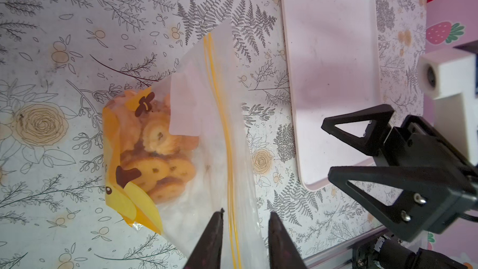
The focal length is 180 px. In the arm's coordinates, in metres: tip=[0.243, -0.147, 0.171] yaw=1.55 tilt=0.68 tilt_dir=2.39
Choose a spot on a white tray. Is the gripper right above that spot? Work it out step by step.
White tray: pixel (328, 0)
Where the gripper would land: (189, 160)
Offset right in the image ≈ 0.260 m
Offset up in the image ≈ 0.270 m
Image right, in the arm's axes = (cos(yaw), sin(yaw)) = (cos(1.55), sin(1.55)) = (0.021, 1.000)
Image up, in the arm's axes = (-sin(yaw), cos(yaw)) = (-1.000, 0.021)
Move = offset right × image right + offset up × image up = 0.260 × (0.021, 1.000) + 0.270 × (-1.000, 0.021) = (-0.265, 0.266) m
Goal = tip + move = (0.243, -0.147) + (-0.265, 0.266) = (-0.022, 0.119) m
Length of the move = √((-0.265)² + 0.266²) = 0.375 m
Lined up (within 0.02 m)? 0.375 ≥ 0.02, so no
